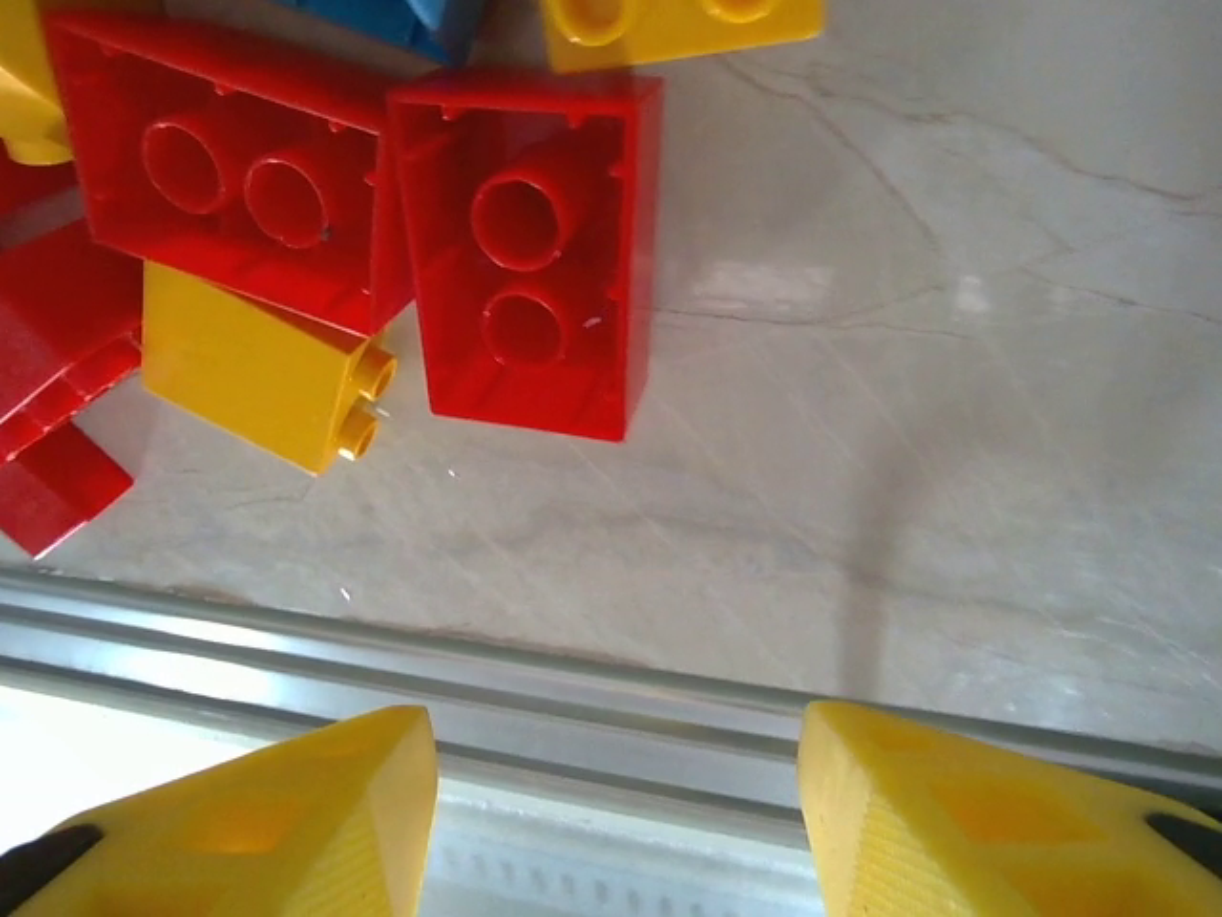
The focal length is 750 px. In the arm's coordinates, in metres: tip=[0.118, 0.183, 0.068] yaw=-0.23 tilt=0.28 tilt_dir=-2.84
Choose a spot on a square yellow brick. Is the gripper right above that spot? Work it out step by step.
Square yellow brick: pixel (281, 381)
Where the gripper would land: (688, 467)
Error right in the picture ≈ -0.071 m
Error up in the picture ≈ 0.019 m
Picture right, in the arm's axes = (cos(yaw), sin(yaw)) = (cos(-0.23), sin(-0.23)) = (0.974, -0.228)
Picture up, in the arm's axes = (-sin(yaw), cos(yaw)) = (0.228, 0.974)
Move = error right * picture right + error up * picture up = -0.071 * (0.974, -0.228) + 0.019 * (0.228, 0.974) = (-0.065, 0.035) m
Goal = tip + move = (0.118, 0.183) + (-0.065, 0.035) = (0.053, 0.218) m
Distance to move = sqrt((-0.065)^2 + 0.035^2) = 0.074 m
Lined up (within 0.02 m)? 0.074 >= 0.02, so no
